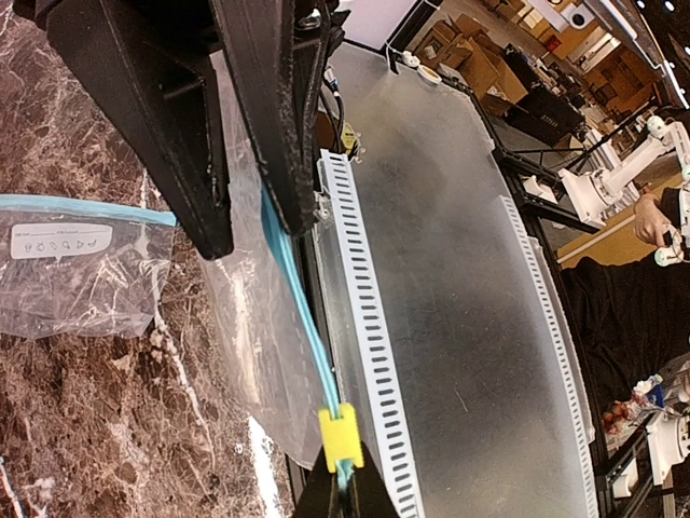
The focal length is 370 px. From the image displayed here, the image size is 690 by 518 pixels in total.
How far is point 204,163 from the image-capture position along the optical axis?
96 millimetres

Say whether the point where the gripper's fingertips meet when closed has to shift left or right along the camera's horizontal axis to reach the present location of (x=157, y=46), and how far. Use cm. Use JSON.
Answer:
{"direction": "left", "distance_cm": 5.0}

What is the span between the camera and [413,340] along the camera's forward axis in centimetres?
38.5

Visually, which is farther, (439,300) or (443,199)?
(443,199)

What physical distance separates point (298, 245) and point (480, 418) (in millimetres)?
286

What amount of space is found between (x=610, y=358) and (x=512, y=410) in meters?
0.469

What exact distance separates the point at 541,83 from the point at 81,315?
3622mm

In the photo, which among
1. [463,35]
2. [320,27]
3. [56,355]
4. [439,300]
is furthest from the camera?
[463,35]

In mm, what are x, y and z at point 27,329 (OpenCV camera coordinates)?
(-239, 53, 213)

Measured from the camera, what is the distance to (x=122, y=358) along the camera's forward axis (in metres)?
0.246

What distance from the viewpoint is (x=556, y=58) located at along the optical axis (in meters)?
4.211

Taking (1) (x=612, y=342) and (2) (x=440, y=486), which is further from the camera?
(1) (x=612, y=342)

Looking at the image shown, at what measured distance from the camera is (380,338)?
1.200 feet

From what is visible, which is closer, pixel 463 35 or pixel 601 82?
pixel 463 35

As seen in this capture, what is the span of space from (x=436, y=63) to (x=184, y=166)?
126.59 inches

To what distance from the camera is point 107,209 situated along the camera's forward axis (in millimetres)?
281

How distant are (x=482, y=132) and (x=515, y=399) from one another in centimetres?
55.7

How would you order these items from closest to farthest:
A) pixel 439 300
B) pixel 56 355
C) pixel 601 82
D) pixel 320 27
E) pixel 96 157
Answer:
pixel 320 27 → pixel 56 355 → pixel 96 157 → pixel 439 300 → pixel 601 82

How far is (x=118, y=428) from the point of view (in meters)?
0.221

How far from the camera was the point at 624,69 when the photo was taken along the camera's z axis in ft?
11.640

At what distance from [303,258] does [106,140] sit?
242mm

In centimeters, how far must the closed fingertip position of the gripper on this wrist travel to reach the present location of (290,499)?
21.8

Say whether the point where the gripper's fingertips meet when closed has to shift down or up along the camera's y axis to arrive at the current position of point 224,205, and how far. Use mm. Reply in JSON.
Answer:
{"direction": "up", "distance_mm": 70}

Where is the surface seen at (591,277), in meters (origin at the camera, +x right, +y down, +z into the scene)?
(0.621, 0.042, 0.751)

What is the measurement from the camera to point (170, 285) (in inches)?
11.48

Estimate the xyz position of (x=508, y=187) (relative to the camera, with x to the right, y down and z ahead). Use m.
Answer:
(0.341, -0.145, 0.669)

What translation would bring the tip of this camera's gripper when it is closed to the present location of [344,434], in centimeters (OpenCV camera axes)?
(-0.1, -1.6, -1.7)
